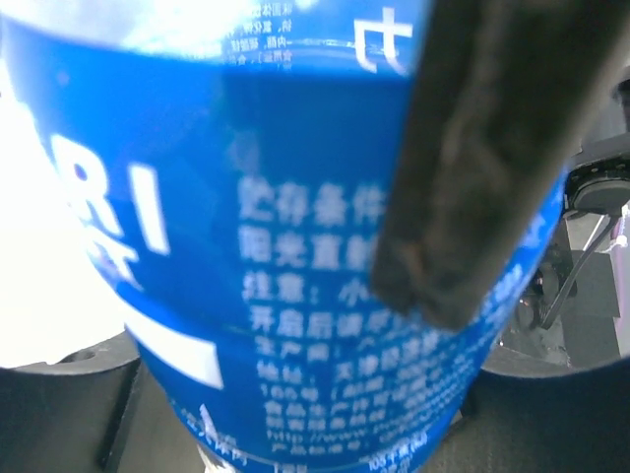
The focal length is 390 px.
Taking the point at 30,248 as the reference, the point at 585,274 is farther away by 59 millimetres.
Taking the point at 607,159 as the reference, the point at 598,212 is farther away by 45 millimetres.
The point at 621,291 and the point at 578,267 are 53 millimetres apart.
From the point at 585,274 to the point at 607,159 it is 156 millimetres.
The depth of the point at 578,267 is 377 millimetres.
